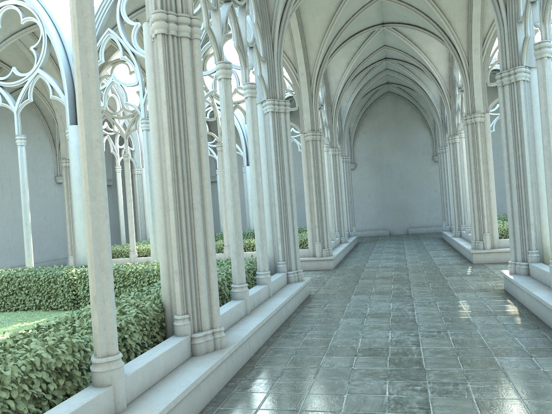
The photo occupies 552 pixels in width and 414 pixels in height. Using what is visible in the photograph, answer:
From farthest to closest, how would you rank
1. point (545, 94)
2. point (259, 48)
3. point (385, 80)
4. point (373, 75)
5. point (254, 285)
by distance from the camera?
point (385, 80) > point (373, 75) > point (259, 48) > point (254, 285) > point (545, 94)

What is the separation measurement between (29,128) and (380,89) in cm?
1657

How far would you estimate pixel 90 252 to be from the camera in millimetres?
3732

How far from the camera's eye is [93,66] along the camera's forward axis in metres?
3.78

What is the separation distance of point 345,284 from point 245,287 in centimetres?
461

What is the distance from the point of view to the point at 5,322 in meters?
9.10

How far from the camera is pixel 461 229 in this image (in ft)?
57.2

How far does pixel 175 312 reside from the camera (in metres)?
5.19

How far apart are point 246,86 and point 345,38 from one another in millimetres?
8036

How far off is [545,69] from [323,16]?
7.35m

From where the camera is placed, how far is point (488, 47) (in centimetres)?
1307

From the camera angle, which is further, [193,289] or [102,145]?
[193,289]

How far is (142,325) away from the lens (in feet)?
16.9

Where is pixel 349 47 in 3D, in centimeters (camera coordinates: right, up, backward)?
(263, 569, -1707)

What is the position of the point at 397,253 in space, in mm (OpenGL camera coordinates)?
(4253, -1639, -16799)

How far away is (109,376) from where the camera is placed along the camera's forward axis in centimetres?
371

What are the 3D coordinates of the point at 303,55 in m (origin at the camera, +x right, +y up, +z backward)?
(0.78, 4.35, -13.72)

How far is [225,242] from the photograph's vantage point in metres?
15.0

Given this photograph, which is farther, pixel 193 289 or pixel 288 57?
pixel 288 57

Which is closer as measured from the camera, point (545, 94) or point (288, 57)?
point (545, 94)

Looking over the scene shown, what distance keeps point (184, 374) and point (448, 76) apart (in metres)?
15.9

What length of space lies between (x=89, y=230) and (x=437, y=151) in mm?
19572

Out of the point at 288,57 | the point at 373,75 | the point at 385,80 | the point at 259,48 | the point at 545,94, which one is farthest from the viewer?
the point at 385,80
